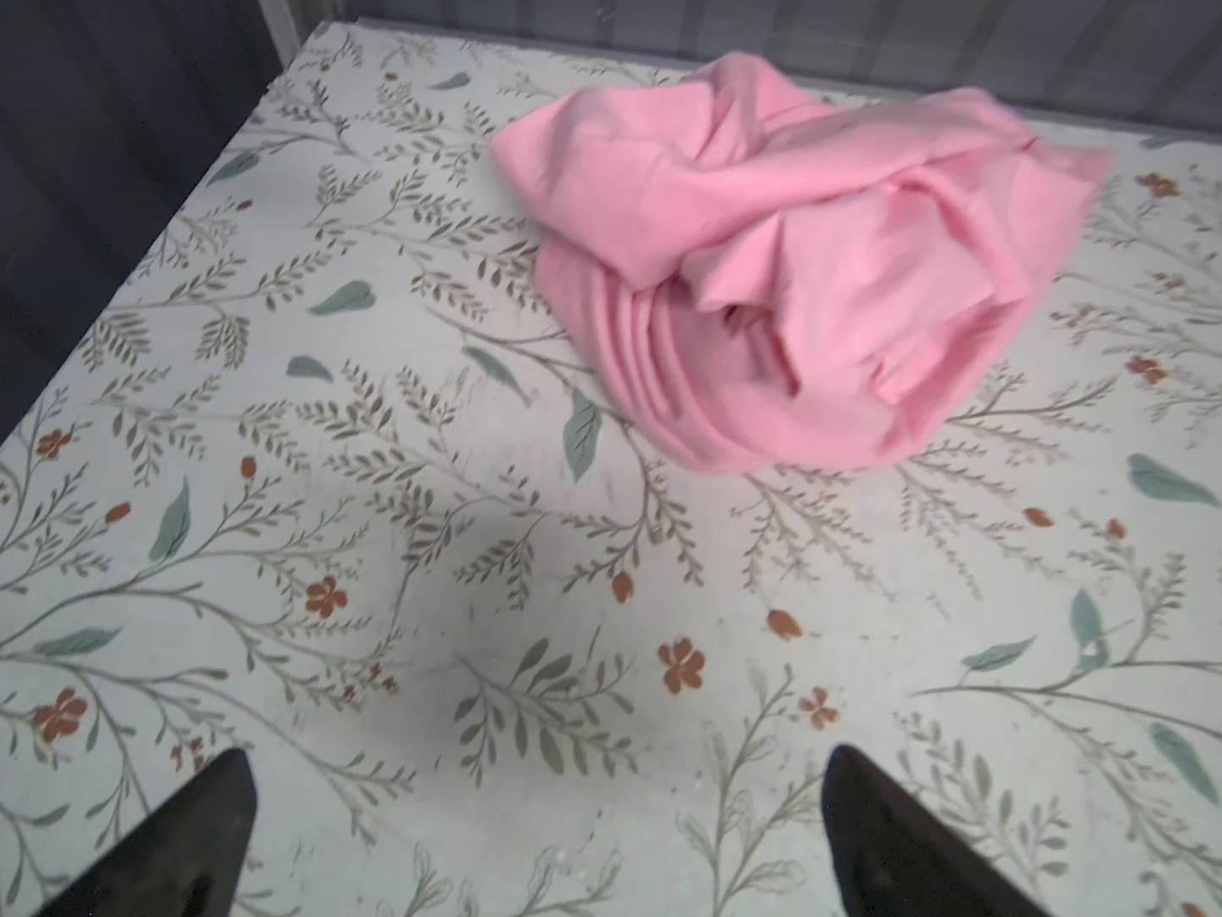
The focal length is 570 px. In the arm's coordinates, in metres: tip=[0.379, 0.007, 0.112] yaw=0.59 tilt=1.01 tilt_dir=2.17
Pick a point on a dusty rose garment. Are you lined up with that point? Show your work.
Dusty rose garment: pixel (798, 261)
Going straight down, the gripper lands at: (537, 804)
Error right in the image ≈ 0.076 m
Error up in the image ≈ 0.120 m
Image right, in the arm's axes = (cos(yaw), sin(yaw)) = (cos(0.59), sin(0.59)) = (0.831, 0.556)
Image up, in the arm's axes = (-sin(yaw), cos(yaw)) = (-0.556, 0.831)
Move = error right × image right + error up × image up = 0.076 × (0.831, 0.556) + 0.120 × (-0.556, 0.831) = (-0.004, 0.142) m
Goal = tip + move = (0.379, 0.007) + (-0.004, 0.142) = (0.375, 0.149) m
Distance to move = √((-0.004)² + 0.142²) = 0.142 m
Lined up (within 0.02 m)? 0.142 ≥ 0.02, so no
